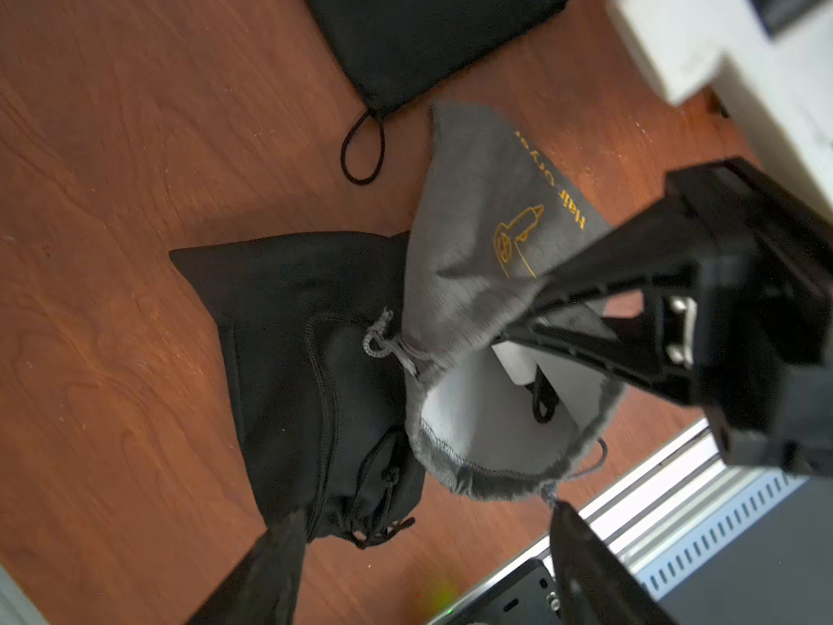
Q1. What is the current distance between the fingertips and the black drawstring pouch at (293,293)? In inches, please. Use a full sentence.
A1. The distance separating the black drawstring pouch at (293,293) from the fingertips is 8.0 in.

